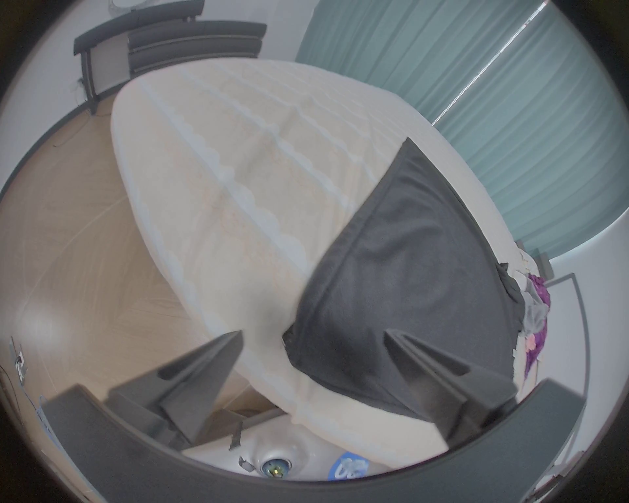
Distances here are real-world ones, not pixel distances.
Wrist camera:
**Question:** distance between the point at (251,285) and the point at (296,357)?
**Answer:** 5.5 centimeters

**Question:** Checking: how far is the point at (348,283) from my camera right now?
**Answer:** 12.7 centimeters

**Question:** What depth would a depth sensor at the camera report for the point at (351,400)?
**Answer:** 9.6 centimeters

